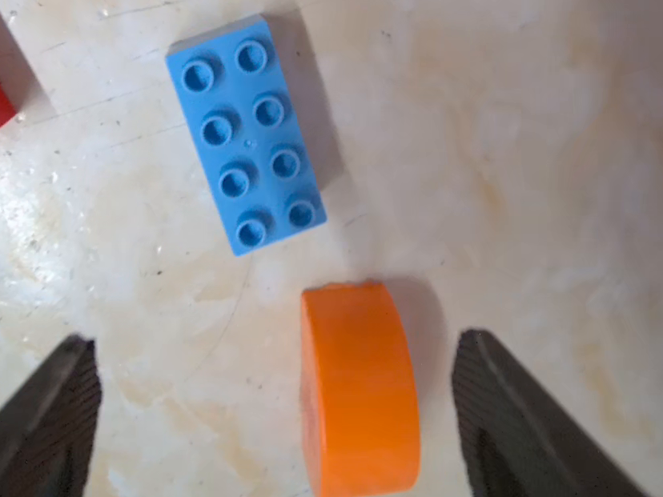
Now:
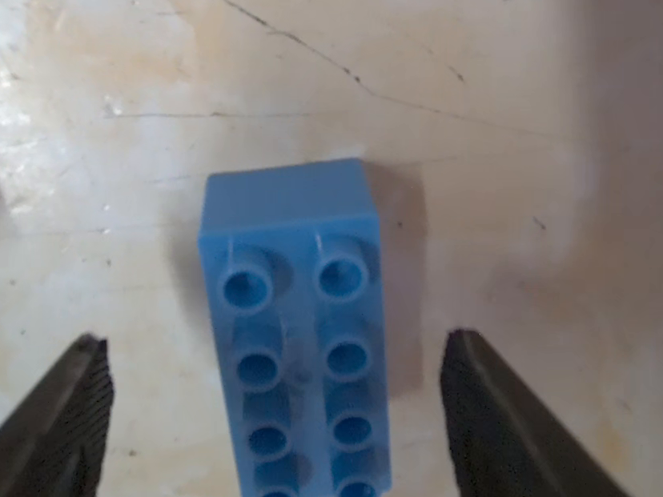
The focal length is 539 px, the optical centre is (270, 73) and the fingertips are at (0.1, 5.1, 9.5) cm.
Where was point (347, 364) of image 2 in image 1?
[268, 116]
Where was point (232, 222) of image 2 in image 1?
[183, 49]
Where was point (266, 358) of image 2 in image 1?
[219, 122]
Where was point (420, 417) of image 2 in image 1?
[351, 200]
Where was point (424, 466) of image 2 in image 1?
[366, 240]
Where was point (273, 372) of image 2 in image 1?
[226, 134]
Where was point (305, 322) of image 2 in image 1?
[239, 100]
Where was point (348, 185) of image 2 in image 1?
[251, 18]
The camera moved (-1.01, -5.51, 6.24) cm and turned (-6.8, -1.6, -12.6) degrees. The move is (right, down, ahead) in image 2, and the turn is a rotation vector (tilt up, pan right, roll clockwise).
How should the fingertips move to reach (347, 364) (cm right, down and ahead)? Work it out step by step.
Same point in image 1: (268, 116)
Lens distortion: small
Without the rotation = (268, 116) rotated by (6.8, 1.6, 12.6) degrees = (281, 53)
Shift in y = 53 - 364 = -311 px
Pixels from centre = 53 - 73 = -20 px
Depth = (focal length * move down - pixels from centre * move ahead) / shift = (539 * (-5.51) - (-20) * 6.24) / (-311) = (-2969.89 - (-124.8)) / (-311) = -2845.09 / (-311) = 9.1 cm
Right of the camera ≈ 1.3 cm
Down from the camera ≈ 4.6 cm
From the fingertips = (right, down, depth) - fingertips = (1.3, 4.6, 9.1) - (0.1, 5.1, 9.5) = (1.2, -0.5, -0.4) cm
Between the fingers? yes
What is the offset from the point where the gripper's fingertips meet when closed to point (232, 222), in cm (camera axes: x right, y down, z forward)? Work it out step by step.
Same point in image 1: (183, 49)
Lens distortion: small
Without the rotation = (183, 49) rotated by (6.8, 1.6, 12.6) degrees = (212, -32)
Shift in y = -32 - 222 = -254 px
Pixels from centre = -32 - 73 = -105 px
Depth = (focal length * move down - pixels from centre * move ahead) / shift = (539 * (-5.51) - (-105) * 6.24) / (-254) = (-2969.89 - (-655.2)) / (-254) = -2314.69 / (-254) = 9.1 cm
Right of the camera = (x - centre x) * depth / focal length = (232 - 270) * 9.1 / 539 = -0.6 cm
Down from the camera = (y - centre y) * depth / focal length = (222 - 73) * 9.1 / 539 = 2.5 cm
From the fingertips = (right, down, depth) - fingertips = (-0.6, 2.5, 9.1) - (0.1, 5.1, 9.5) = (-0.7, -2.6, -0.4) cm
Between the fingers? no
